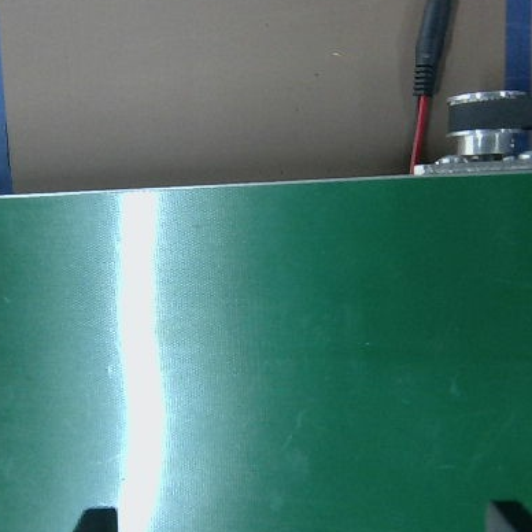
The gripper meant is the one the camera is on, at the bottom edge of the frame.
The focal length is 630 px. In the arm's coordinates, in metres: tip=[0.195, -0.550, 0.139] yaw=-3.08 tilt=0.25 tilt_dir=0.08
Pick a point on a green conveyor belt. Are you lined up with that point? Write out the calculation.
Green conveyor belt: at (300, 376)
Going straight down, the gripper lands at: (335, 428)
Offset right in the image ≈ -0.013 m
Offset up in the image ≈ 0.019 m
Image right, in the arm's axes = (cos(yaw), sin(yaw)) = (cos(-3.08), sin(-3.08)) = (-0.998, -0.062)
Image up, in the arm's axes = (-sin(yaw), cos(yaw)) = (0.062, -0.998)
Move = offset right × image right + offset up × image up = -0.013 × (-0.998, -0.062) + 0.019 × (0.062, -0.998) = (0.014, -0.018) m
Goal = tip + move = (0.195, -0.550) + (0.014, -0.018) = (0.209, -0.568) m
Length of the move = √(0.014² + (-0.018)²) = 0.023 m
Lined up (within 0.02 m)? 0.023 ≥ 0.02, so no
